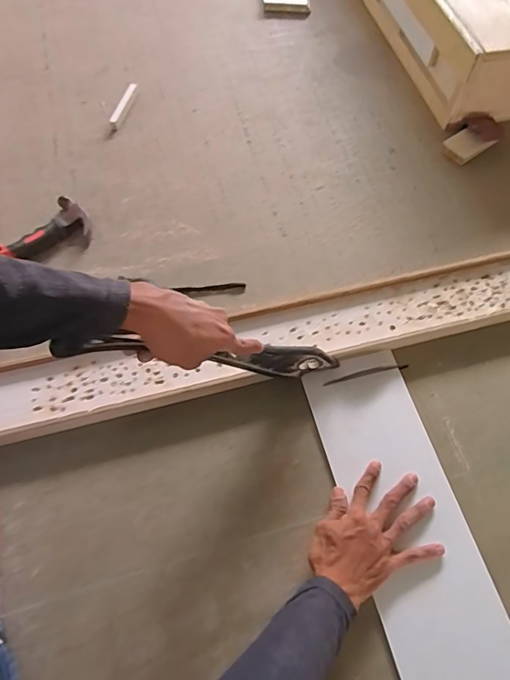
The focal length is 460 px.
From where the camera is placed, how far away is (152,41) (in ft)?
3.458

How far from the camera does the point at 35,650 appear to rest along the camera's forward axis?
524 mm

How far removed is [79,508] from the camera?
0.604 meters

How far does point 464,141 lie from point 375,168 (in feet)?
0.637

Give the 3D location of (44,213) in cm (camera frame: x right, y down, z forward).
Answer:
(-37.5, -22.7, 84.8)

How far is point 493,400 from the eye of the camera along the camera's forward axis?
0.666 m

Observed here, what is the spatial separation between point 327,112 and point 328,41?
25.8 centimetres

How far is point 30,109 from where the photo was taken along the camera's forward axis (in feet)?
3.188

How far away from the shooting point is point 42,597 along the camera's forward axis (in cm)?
55.2

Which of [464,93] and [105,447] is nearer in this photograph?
[105,447]

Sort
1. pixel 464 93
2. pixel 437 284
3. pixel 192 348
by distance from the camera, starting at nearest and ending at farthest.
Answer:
pixel 192 348 < pixel 437 284 < pixel 464 93

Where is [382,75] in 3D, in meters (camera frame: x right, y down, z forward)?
(0.297, -0.609, 1.044)

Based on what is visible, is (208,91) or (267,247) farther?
(208,91)

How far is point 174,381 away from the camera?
666 mm

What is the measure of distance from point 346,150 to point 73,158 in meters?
0.536

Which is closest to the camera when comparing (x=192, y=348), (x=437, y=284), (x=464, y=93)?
(x=192, y=348)

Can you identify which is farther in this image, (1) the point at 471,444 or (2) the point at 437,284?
(2) the point at 437,284

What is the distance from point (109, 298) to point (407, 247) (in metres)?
0.580

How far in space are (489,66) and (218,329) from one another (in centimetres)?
78.1

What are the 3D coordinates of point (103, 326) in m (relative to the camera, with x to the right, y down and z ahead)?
(-0.133, -0.011, 0.413)

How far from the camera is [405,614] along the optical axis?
53.7 cm

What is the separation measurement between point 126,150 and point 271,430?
627 millimetres

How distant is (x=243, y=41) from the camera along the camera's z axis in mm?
1049
